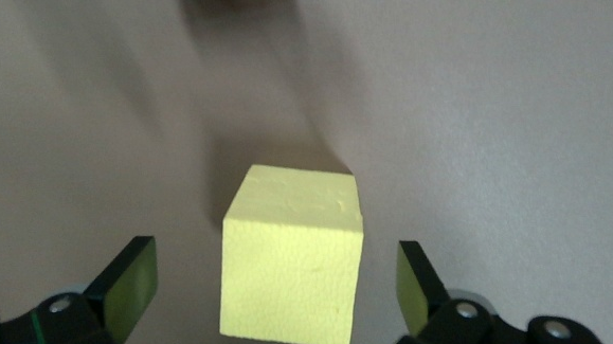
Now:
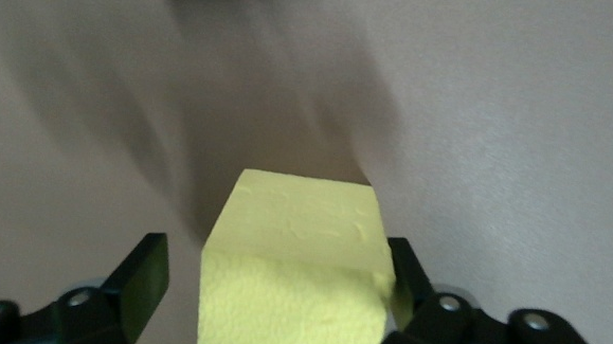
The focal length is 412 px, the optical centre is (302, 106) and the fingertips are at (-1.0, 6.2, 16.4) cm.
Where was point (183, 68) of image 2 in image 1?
[202, 86]
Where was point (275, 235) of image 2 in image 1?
[276, 209]
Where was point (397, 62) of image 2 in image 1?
[378, 73]
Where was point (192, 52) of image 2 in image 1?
[208, 74]
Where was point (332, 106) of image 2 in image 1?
[320, 112]
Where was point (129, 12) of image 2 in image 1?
[159, 45]
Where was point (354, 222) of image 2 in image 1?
[336, 200]
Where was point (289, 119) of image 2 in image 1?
[286, 123]
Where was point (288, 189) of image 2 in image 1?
[287, 179]
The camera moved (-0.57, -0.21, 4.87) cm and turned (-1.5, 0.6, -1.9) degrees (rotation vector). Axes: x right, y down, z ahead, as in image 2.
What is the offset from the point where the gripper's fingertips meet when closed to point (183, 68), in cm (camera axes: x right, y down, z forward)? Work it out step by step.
Match in image 1: (202, 86)
Lens distortion: small
With the camera's turn undone = (202, 86) rotated by (1.5, -0.6, 1.9) degrees = (198, 72)
Shift in x = 198 - 183 = 15 px
Pixels from centre = 198 - 302 = -104 px
Depth = (focal length × move right - pixels from centre × move ahead) / shift = (412 × (-0.57) - (-104) × 4.87) / 15 = (-234.84 - (-506.48)) / 15 = 271.64 / 15 = 18.1 cm
Right of the camera = (x - centre x) × depth / focal length = (183 - 302) × 18.1 / 412 = -5.2 cm
Down from the camera = (y - centre y) × depth / focal length = (68 - 106) × 18.1 / 412 = -1.7 cm
Offset = (right, down, depth) - fingertips = (-5.2, -1.7, 18.1) - (-1.0, 6.2, 16.4) = (-4.2, -7.9, 1.7) cm
If I closed now, would that point be between the fingertips? no
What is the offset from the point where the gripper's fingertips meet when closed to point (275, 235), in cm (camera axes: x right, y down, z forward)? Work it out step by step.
Match in image 1: (276, 209)
Lens distortion: small
With the camera's turn undone = (276, 209) rotated by (1.5, -0.6, 1.9) degrees = (269, 197)
Shift in y = 197 - 235 = -38 px
Pixels from centre = 197 - 106 = 91 px
Depth = (focal length × move down - pixels from centre × move ahead) / shift = (412 × (-0.21) - 91 × 4.87) / (-38) = (-86.52 - 443.17) / (-38) = -529.69 / (-38) = 13.9 cm
Right of the camera = (x - centre x) × depth / focal length = (275 - 302) × 13.9 / 412 = -0.9 cm
Down from the camera = (y - centre y) × depth / focal length = (235 - 106) × 13.9 / 412 = 4.4 cm
Offset = (right, down, depth) - fingertips = (-0.9, 4.4, 13.9) - (-1.0, 6.2, 16.4) = (0.1, -1.8, -2.5) cm
If I closed now, would that point be between the fingertips? no
